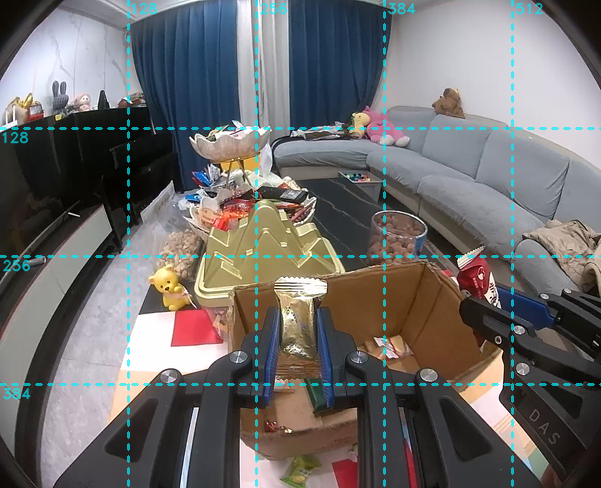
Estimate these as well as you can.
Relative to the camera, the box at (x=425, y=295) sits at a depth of 261 mm.
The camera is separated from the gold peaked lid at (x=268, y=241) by 282 mm.
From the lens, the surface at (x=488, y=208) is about 736 mm away.
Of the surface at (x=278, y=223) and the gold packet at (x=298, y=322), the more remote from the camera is the surface at (x=278, y=223).
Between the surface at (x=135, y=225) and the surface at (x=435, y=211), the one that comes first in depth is the surface at (x=435, y=211).
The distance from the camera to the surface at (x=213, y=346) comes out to 329 mm.
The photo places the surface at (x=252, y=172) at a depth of 810 mm.
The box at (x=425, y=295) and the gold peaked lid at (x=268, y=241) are 212 mm apart.
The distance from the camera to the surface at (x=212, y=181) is 795 mm.
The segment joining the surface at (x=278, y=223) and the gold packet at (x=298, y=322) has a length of 190 mm.
